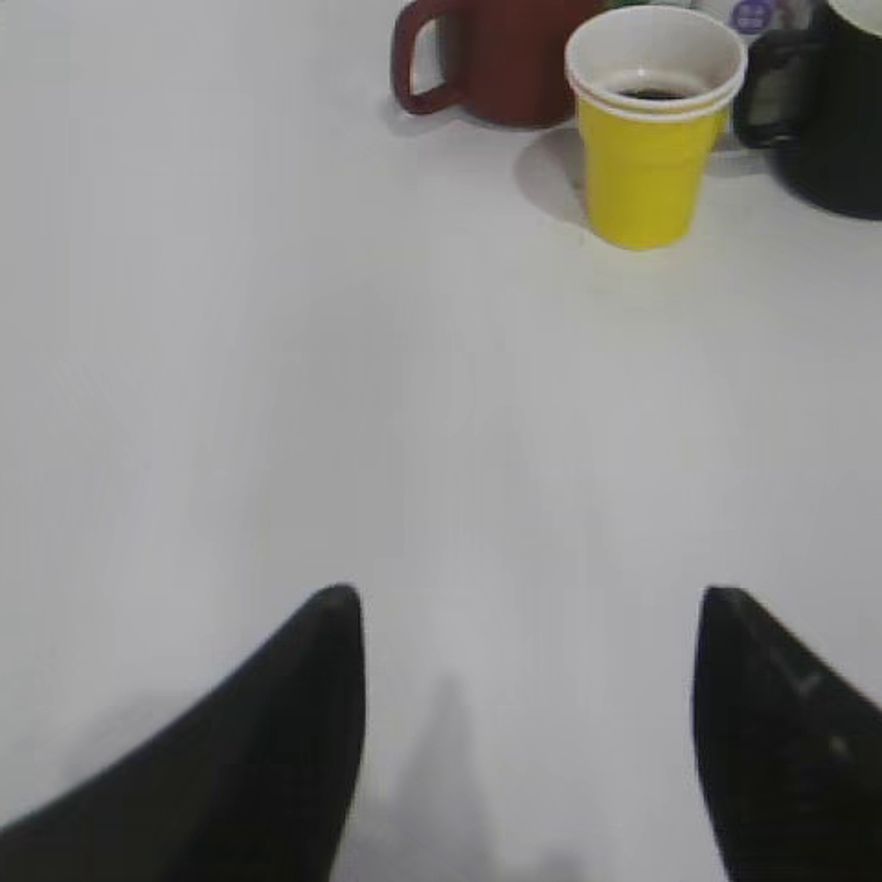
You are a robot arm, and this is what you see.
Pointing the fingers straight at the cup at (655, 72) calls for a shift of 0.060 m right and 0.071 m up.
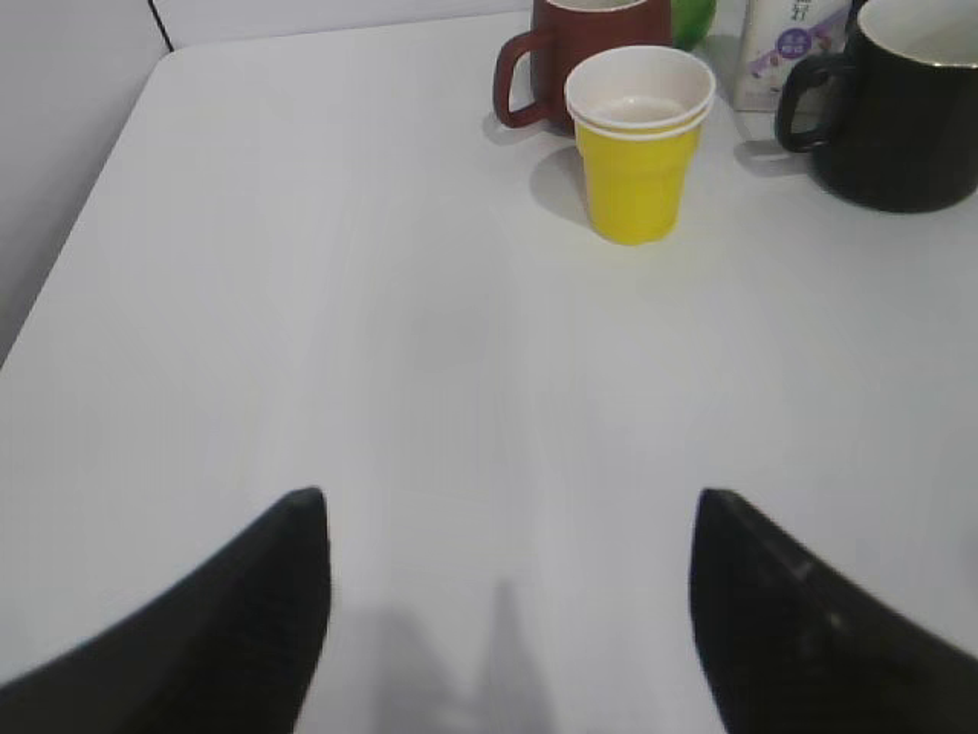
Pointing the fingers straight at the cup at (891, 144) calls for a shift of 0.198 m right and 0.031 m up.
